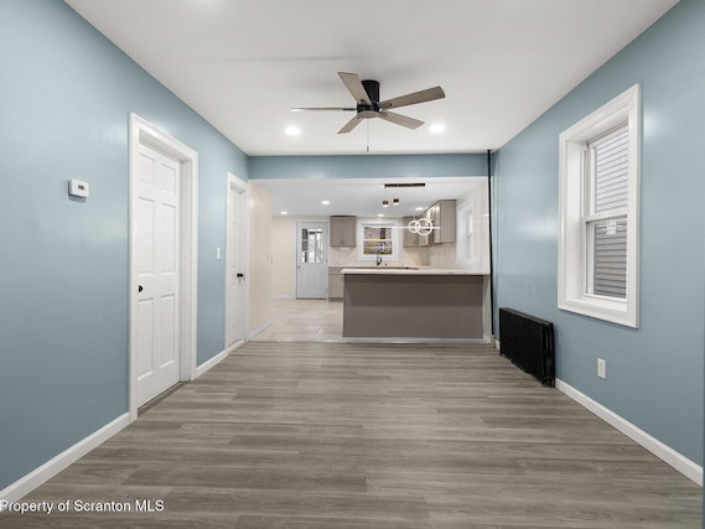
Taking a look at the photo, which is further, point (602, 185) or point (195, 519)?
point (602, 185)

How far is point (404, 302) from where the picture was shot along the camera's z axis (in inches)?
211

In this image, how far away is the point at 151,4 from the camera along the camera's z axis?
2.10 meters

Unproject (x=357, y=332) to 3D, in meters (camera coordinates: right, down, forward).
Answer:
(0.07, 0.96, 5.39)

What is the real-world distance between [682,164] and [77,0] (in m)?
3.38

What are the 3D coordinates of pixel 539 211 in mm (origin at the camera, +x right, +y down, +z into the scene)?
(1834, -522, 3796)

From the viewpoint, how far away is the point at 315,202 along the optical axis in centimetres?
818

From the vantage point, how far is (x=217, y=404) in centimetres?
298

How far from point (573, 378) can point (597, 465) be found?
117 cm

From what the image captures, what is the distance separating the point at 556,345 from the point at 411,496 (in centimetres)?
228

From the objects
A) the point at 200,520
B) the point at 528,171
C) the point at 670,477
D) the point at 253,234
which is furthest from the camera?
the point at 253,234

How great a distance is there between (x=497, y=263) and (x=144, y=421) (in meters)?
4.24

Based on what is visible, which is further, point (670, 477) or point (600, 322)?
point (600, 322)

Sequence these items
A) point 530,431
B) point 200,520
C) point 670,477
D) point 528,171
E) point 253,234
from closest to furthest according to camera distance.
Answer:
point 200,520 < point 670,477 < point 530,431 < point 528,171 < point 253,234

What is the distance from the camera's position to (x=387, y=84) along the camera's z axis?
3.09 meters

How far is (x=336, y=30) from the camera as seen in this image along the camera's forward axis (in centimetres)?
235

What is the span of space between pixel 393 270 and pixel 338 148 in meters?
1.75

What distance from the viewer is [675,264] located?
2.15 metres

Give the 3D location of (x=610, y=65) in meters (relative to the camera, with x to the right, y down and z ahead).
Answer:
(1.79, -1.39, 2.70)

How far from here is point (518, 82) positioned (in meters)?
3.05

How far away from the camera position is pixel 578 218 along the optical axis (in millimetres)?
3295

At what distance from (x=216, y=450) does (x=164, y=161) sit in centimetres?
234

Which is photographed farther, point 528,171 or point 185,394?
point 528,171
